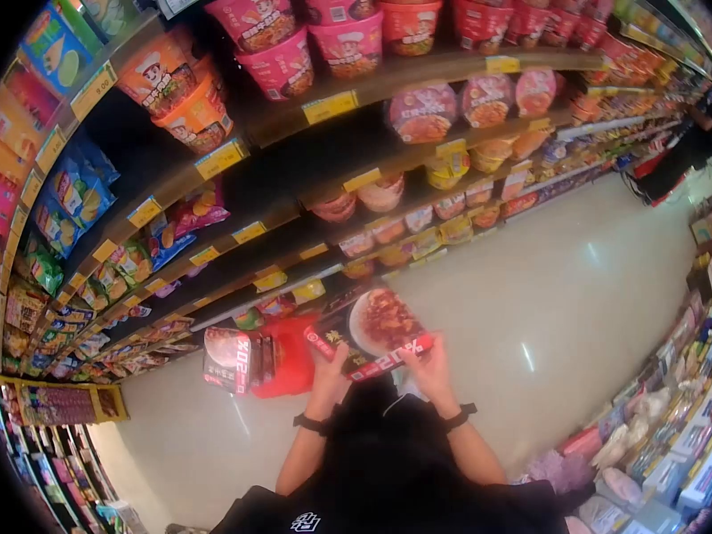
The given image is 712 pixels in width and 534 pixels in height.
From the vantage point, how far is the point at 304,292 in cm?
132.8

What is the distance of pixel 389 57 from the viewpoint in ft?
1.17

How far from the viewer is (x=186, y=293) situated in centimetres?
94.7

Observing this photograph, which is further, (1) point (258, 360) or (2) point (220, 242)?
(1) point (258, 360)

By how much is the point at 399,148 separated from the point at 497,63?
33.1 cm

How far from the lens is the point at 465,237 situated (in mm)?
1373

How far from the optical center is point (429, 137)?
58.3 cm

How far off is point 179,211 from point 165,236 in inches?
3.11

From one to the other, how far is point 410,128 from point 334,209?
1.091ft

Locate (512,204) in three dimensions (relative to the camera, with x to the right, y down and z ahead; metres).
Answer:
(0.833, -0.333, 1.262)

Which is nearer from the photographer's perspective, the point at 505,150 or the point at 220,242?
the point at 220,242

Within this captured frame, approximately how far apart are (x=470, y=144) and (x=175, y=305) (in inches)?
48.51

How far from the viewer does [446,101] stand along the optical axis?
503 mm

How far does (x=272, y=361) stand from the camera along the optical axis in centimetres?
81.6

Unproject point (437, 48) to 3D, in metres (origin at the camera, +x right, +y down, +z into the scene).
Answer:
(0.136, -0.384, 0.349)

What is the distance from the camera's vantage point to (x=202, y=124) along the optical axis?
0.33 meters

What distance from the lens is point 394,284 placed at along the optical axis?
1484 millimetres

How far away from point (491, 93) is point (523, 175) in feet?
2.08

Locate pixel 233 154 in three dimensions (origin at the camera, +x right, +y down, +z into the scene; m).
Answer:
(-0.207, -0.185, 0.393)

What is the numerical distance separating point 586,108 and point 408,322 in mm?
976
